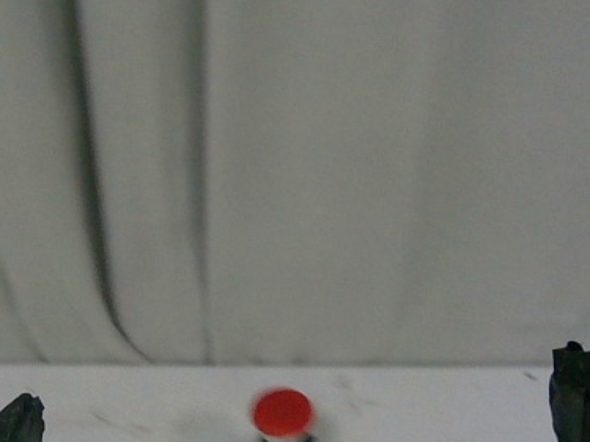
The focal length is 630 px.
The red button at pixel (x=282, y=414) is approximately 3.7 cm in width.
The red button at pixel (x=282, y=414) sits 37.1 cm from the camera.
